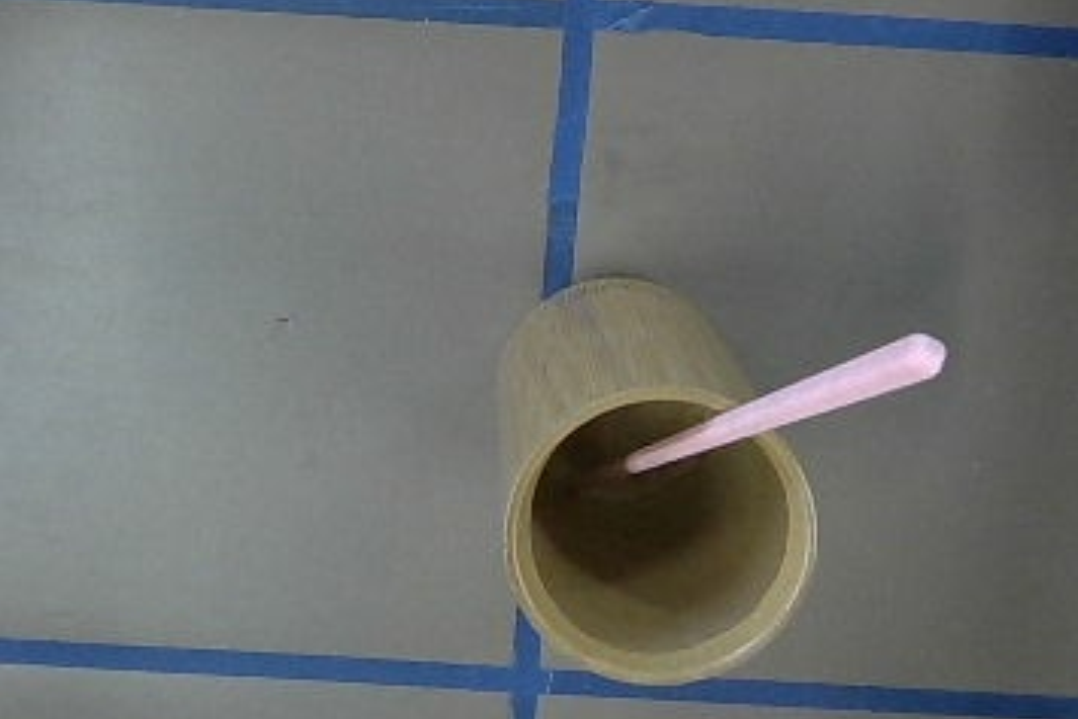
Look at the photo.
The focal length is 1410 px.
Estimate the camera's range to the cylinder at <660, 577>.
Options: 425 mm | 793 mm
425 mm
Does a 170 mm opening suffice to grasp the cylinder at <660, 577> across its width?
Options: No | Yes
Yes
